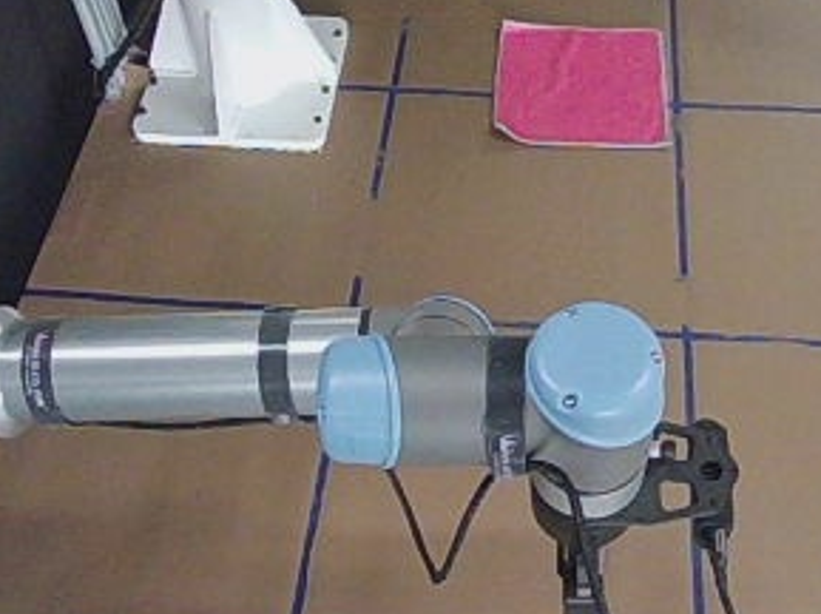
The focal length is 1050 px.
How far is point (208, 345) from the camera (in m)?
0.711
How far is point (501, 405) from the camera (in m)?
0.574
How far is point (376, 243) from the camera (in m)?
1.316
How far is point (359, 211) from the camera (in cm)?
134.6
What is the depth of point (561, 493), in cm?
64.6
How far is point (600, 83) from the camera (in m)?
1.480
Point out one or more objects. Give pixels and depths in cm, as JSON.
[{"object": "white pedestal column", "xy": [231, 61], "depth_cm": 136.2}]
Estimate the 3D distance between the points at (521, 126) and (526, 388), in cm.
91.7
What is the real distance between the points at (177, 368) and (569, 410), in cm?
29.8
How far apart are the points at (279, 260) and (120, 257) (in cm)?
19.8
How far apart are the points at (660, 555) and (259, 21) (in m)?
0.837
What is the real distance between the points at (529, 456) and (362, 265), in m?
0.753
